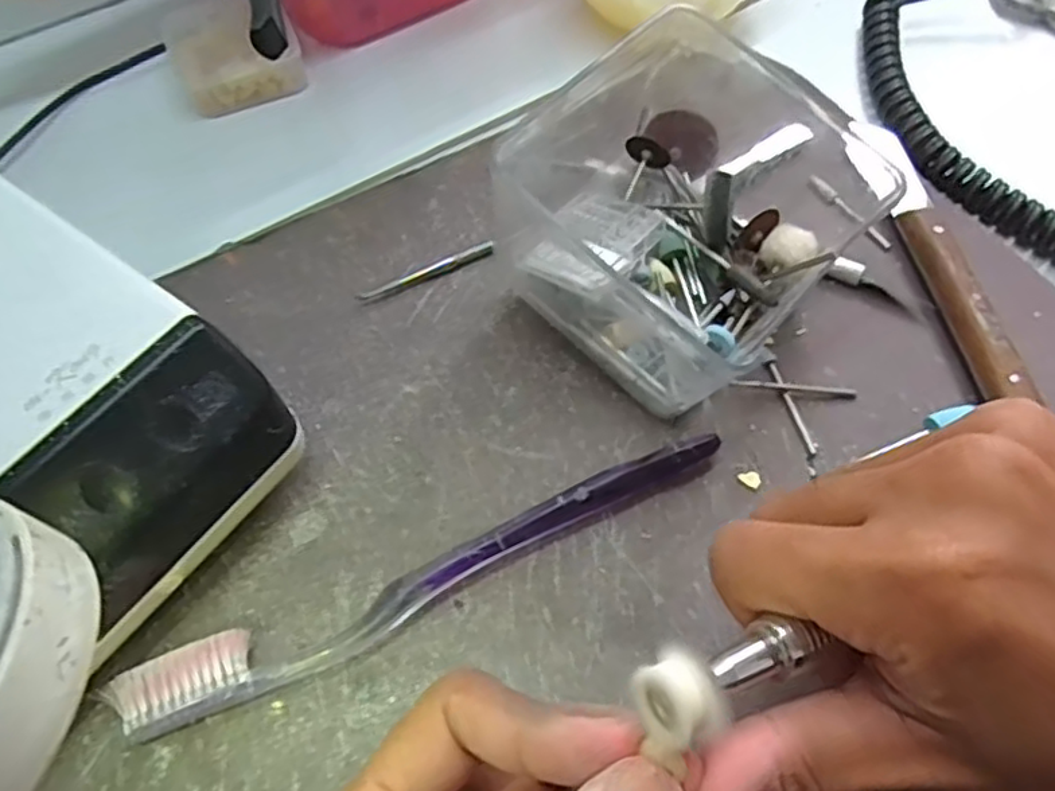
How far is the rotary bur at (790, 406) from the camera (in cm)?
26.2
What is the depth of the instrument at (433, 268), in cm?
29.4
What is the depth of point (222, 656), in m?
0.225
